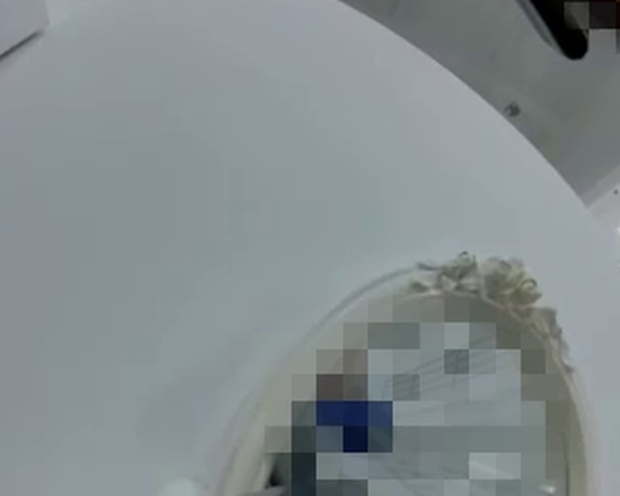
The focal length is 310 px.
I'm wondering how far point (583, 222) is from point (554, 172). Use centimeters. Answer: 17.4
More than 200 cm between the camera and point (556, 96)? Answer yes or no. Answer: Yes.
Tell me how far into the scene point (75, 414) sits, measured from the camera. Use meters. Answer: 0.225
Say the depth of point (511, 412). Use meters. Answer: 0.376
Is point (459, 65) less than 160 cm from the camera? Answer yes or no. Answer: No.
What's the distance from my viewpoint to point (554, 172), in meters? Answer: 0.809
